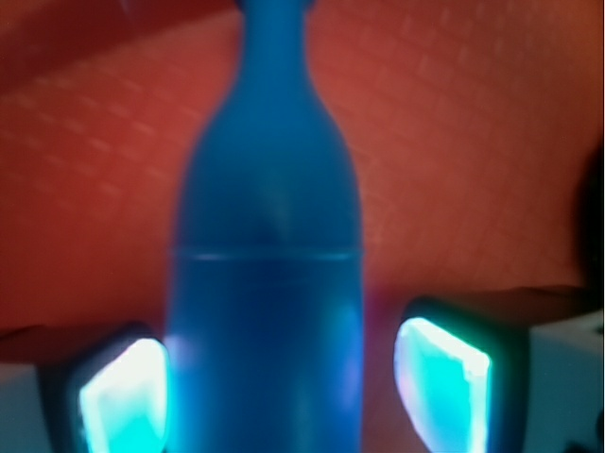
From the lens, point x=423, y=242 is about 0.088 m away.
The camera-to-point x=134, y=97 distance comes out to 0.082 m.
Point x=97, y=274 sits 0.082 m from the camera.
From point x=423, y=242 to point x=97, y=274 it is 0.090 m.
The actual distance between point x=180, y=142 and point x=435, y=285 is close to 0.081 m.
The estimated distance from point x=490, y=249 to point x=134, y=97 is 0.110 m.
